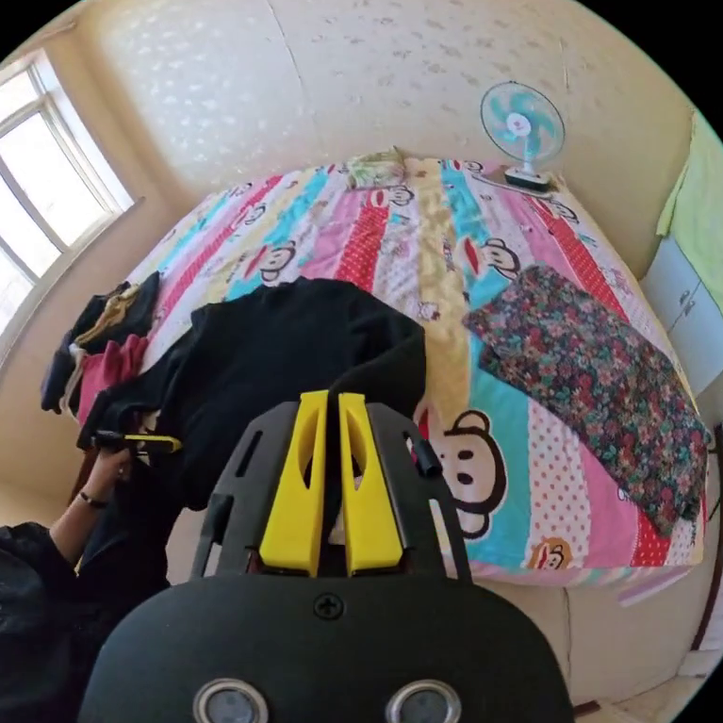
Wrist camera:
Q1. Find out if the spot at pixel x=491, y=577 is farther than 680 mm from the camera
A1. No.

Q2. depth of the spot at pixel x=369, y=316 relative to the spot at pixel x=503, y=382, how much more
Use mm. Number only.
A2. 83

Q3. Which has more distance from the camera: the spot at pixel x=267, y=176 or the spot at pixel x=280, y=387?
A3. spot at pixel x=267, y=176

